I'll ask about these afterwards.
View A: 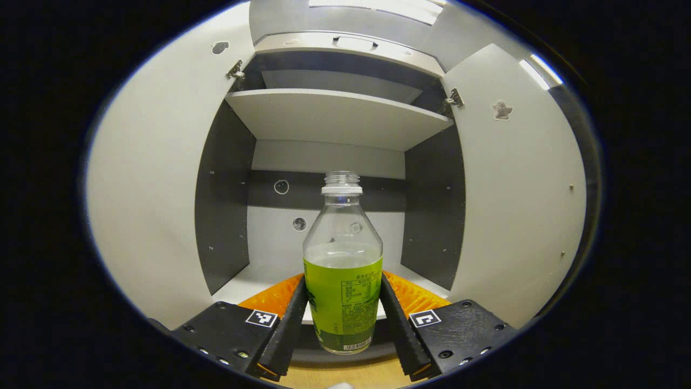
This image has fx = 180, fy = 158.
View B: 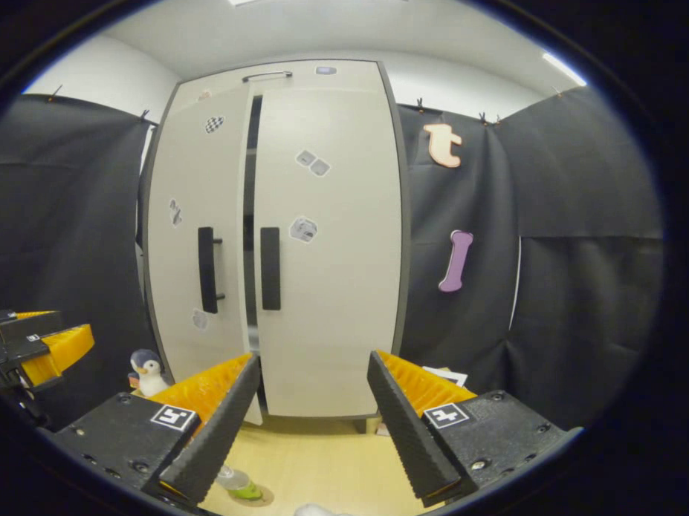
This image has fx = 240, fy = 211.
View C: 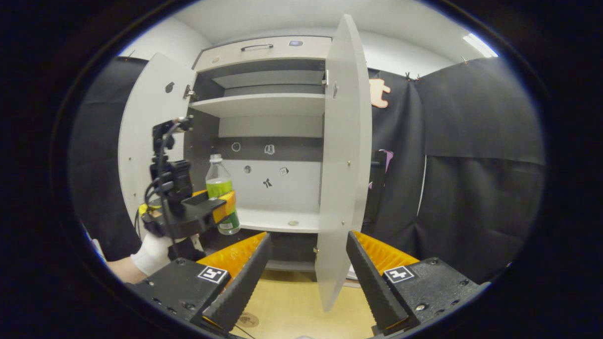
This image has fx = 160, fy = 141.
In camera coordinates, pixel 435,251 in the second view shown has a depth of 906 millimeters.
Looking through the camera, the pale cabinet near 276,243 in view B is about 294 millimeters away.
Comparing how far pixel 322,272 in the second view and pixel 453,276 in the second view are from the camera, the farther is pixel 453,276 in the second view.
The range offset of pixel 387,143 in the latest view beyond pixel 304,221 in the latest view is 365 millimeters.
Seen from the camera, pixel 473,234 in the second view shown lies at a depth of 893 millimeters.
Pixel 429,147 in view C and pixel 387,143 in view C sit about 302 millimeters from each other.
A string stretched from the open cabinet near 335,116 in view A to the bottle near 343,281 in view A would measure 366 millimeters.
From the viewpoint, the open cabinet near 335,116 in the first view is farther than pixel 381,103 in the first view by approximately 61 millimeters.
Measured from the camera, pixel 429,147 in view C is 756 millimeters away.
